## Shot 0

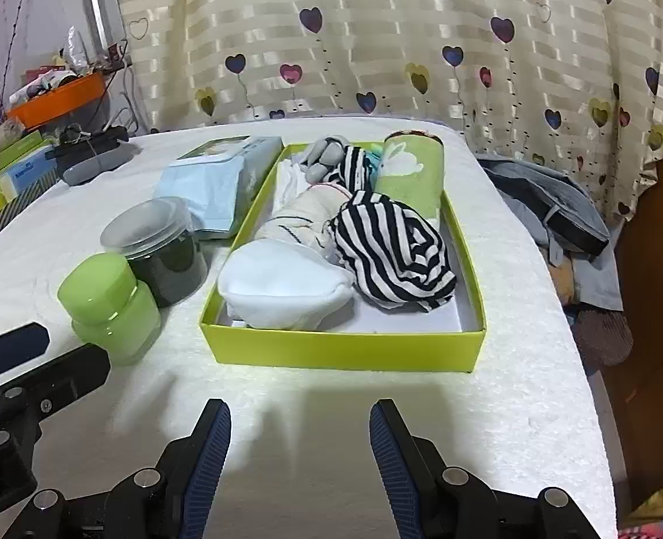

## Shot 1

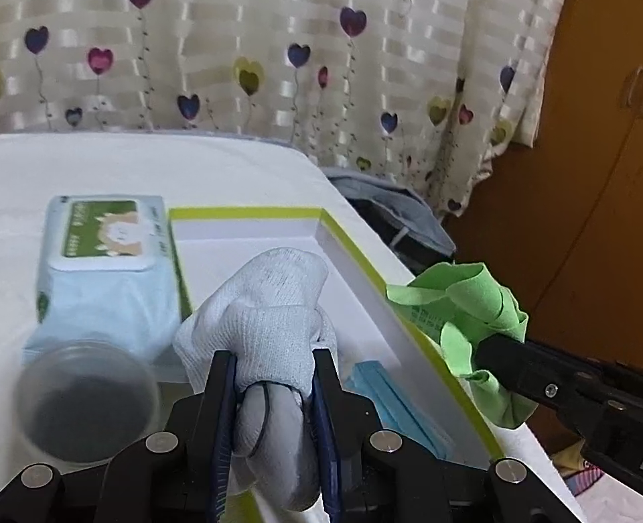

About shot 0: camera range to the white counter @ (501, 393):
17.2 cm
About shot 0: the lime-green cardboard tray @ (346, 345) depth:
17.5 cm
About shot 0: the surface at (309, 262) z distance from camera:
17.0 cm
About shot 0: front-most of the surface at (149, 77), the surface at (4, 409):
the surface at (4, 409)
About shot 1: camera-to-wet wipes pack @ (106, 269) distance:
20.3 cm
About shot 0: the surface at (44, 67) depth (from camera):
62.8 cm
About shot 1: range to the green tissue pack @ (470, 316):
15.4 cm
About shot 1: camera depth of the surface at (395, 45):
78.3 cm
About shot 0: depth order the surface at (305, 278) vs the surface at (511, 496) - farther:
the surface at (305, 278)
